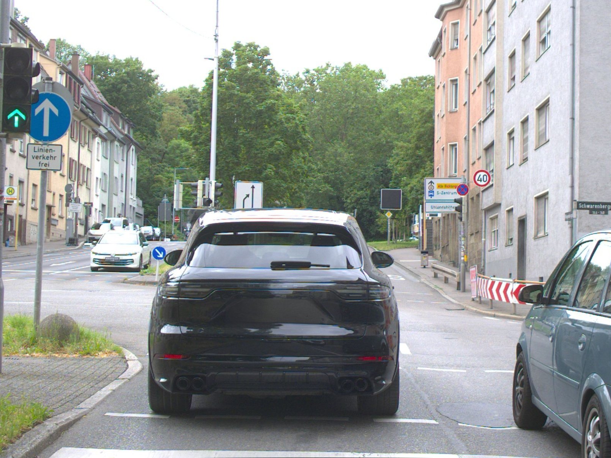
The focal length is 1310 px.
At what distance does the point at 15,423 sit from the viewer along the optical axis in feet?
28.1

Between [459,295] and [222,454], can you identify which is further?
[459,295]

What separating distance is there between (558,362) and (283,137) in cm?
4980

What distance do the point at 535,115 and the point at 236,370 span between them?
3402cm

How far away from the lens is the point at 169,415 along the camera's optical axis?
395 inches

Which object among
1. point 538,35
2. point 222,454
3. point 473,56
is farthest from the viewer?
point 473,56

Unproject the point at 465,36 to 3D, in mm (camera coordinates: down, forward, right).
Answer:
(-9113, 62097, 7592)

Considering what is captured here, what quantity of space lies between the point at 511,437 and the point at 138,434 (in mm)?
2713

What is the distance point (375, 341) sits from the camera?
31.1 feet

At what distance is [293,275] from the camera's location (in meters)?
9.46

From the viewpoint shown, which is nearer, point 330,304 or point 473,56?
point 330,304

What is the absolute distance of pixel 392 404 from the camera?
32.1ft

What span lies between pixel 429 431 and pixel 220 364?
66.2 inches

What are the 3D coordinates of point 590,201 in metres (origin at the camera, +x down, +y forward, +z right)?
(-0.68, 33.08, 7.21)

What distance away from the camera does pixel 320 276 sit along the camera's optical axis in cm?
942

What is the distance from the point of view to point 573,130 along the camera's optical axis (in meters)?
35.7

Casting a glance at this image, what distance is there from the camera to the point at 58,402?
1085cm

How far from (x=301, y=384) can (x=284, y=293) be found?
2.16 feet

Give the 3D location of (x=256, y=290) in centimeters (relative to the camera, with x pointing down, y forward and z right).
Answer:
(44, 943, -35)

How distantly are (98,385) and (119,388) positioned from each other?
217 mm

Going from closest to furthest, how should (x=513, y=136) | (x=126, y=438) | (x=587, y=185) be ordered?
(x=126, y=438) → (x=587, y=185) → (x=513, y=136)

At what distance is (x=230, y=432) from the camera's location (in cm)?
963

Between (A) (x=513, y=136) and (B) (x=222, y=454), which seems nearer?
(B) (x=222, y=454)
